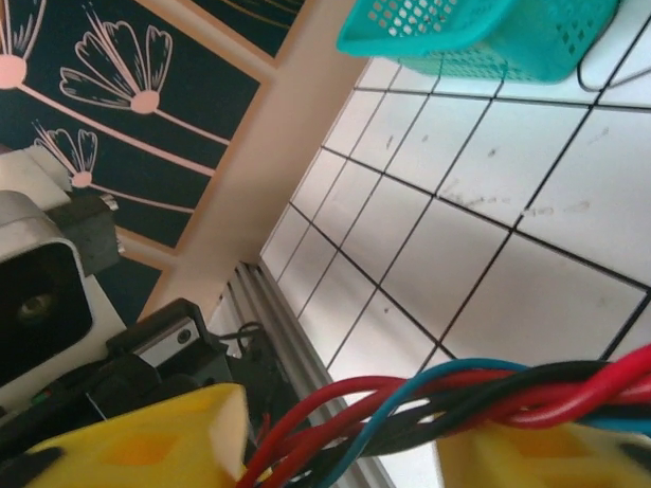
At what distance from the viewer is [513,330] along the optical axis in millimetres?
267

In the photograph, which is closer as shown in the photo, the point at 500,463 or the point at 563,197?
the point at 500,463

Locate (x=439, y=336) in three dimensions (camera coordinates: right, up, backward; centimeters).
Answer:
(8.7, -7.0, -31.6)

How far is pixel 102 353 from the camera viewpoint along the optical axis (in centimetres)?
15.8

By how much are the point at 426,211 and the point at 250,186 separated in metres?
0.398

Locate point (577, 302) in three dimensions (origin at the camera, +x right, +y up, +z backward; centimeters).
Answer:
(14.8, -3.4, -24.1)

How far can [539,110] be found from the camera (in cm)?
32.3

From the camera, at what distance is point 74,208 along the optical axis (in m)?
0.108

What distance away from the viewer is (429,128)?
0.434 m

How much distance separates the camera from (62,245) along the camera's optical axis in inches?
3.99

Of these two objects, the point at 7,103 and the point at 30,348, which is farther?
the point at 7,103

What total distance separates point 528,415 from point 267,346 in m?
0.478

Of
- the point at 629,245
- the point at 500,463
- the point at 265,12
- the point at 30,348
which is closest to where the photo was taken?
the point at 500,463

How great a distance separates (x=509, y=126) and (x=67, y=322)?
0.339 meters

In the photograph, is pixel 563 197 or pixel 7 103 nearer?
pixel 563 197

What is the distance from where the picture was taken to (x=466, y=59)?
327mm

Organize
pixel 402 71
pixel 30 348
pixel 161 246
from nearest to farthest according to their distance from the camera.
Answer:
1. pixel 30 348
2. pixel 402 71
3. pixel 161 246

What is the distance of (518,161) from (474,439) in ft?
0.973

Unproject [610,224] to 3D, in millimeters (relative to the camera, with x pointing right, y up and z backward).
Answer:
(169, 11, -244)

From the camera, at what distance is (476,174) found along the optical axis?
13.84 inches

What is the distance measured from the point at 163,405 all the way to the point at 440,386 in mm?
52

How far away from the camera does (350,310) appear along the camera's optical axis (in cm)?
42.0

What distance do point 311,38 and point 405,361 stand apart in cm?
54.6
